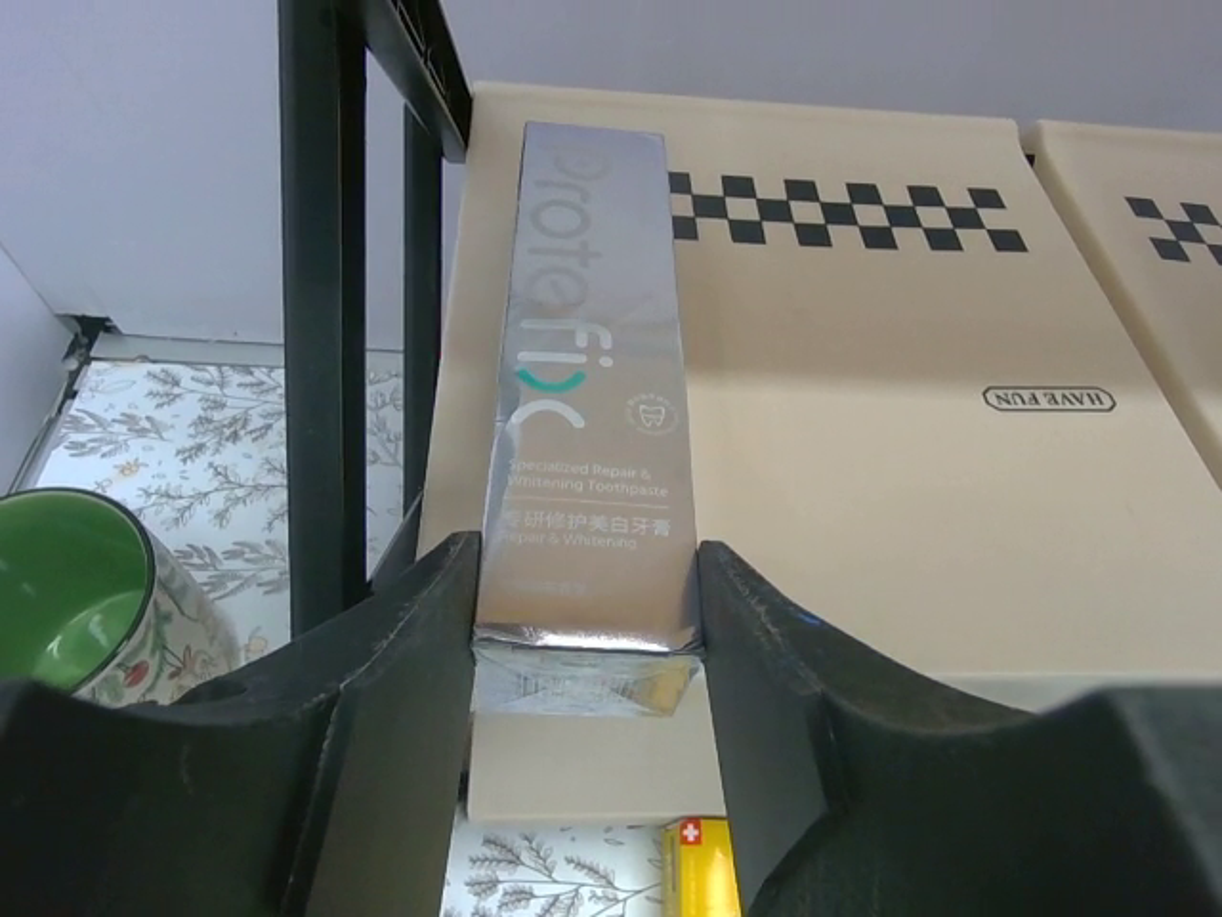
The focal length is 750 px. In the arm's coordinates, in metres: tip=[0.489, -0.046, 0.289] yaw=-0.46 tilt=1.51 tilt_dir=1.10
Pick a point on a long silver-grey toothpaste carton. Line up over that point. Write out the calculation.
Long silver-grey toothpaste carton: pixel (587, 616)
Where the gripper would land: (589, 556)
Gap right in the image: about -0.001 m
Gap up in the image: about -0.015 m
Image right, in the arm's axes = (cos(yaw), sin(yaw)) = (cos(-0.46), sin(-0.46)) = (0.896, -0.444)
Image up, in the arm's axes = (-sin(yaw), cos(yaw)) = (0.444, 0.896)
Move = gap right * image right + gap up * image up = -0.001 * (0.896, -0.444) + (-0.015) * (0.444, 0.896) = (-0.008, -0.013) m
Goal = tip + move = (0.489, -0.046) + (-0.008, -0.013) = (0.481, -0.059) m
Length of the move = sqrt((-0.008)^2 + (-0.013)^2) = 0.015 m
Lined up before the move (within 0.02 m)? 0.015 < 0.02, so yes
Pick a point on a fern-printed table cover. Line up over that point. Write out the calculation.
Fern-printed table cover: pixel (180, 440)
Where the gripper would land: (589, 556)
Gap right in the image: about -0.234 m
Gap up in the image: about 0.212 m
Image right, in the arm's axes = (cos(yaw), sin(yaw)) = (cos(-0.46), sin(-0.46)) = (0.896, -0.444)
Image up, in the arm's axes = (-sin(yaw), cos(yaw)) = (0.444, 0.896)
Move = gap right * image right + gap up * image up = -0.234 * (0.896, -0.444) + 0.212 * (0.444, 0.896) = (-0.116, 0.294) m
Goal = tip + move = (0.489, -0.046) + (-0.116, 0.294) = (0.373, 0.248) m
Length of the move = sqrt((-0.116)^2 + 0.294^2) = 0.316 m
Lined up before the move (within 0.02 m)? 0.316 >= 0.02, so no
